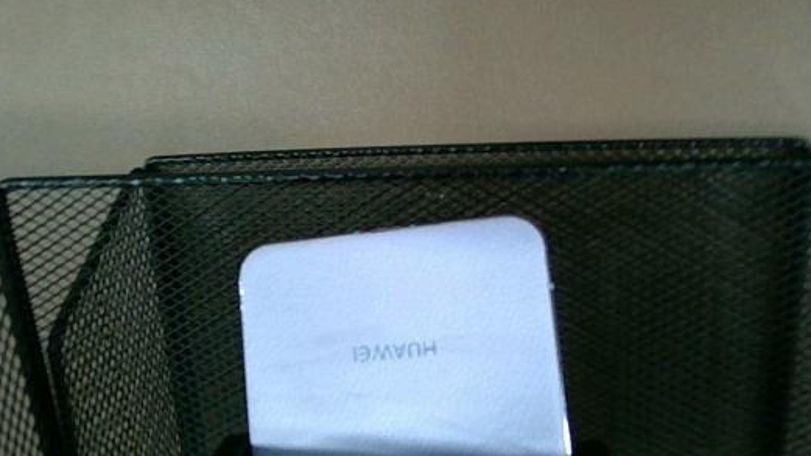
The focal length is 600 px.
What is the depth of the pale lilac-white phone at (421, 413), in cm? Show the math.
True size ≈ 8.1 cm
Endpoints: (250, 430), (566, 400)
Size in the image = sqrt((566 - 250)^2 + (430 - 400)^2) = 317 px
Distance = focal length * true size / size in the image = 600 * 8.1 / 317 = 15.3 cm
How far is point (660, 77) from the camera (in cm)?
20.8
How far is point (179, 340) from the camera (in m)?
0.237
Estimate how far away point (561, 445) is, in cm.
14.8
